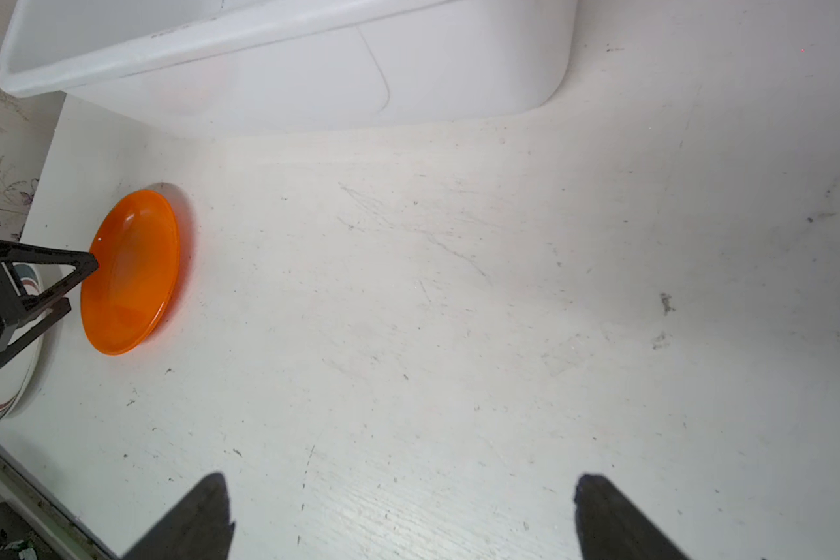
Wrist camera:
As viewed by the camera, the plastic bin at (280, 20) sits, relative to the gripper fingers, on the left.
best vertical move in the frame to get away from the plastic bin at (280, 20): down
